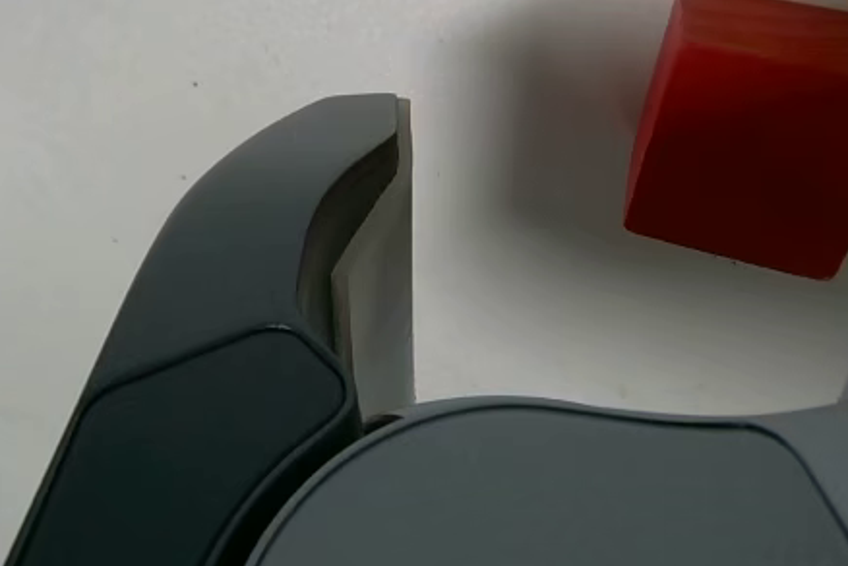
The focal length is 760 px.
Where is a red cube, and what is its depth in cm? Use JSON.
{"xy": [773, 130], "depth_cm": 13.0}
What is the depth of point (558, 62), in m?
0.176
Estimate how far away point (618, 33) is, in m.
0.168
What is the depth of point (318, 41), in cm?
19.4
